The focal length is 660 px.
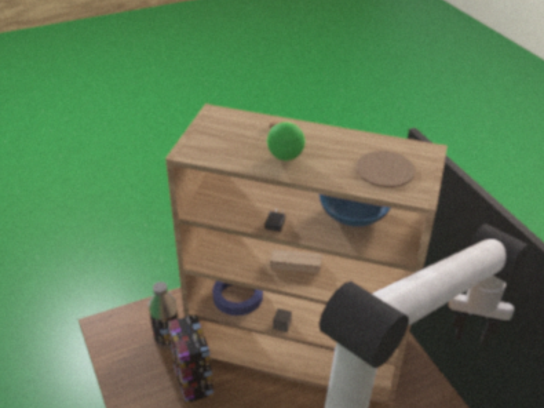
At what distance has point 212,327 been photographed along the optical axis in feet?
5.084

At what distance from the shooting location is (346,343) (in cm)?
83.8

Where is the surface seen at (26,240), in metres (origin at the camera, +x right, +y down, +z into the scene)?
(-0.993, 0.149, 2.721)

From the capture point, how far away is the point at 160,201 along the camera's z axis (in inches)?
115.03

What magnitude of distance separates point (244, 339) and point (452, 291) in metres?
0.640

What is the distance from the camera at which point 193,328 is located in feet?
4.455

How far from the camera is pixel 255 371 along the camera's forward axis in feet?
4.811

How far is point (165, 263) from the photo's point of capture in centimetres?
262.2

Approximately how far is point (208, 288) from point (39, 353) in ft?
3.589

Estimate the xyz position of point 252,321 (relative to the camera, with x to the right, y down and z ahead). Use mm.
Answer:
(-41, 248, 1391)

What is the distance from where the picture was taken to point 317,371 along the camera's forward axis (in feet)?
4.766

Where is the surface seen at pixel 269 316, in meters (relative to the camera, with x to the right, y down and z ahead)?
(-0.006, 0.239, 1.403)

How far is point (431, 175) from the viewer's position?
1129 millimetres

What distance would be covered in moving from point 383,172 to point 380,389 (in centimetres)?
54.0

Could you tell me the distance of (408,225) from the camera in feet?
4.038
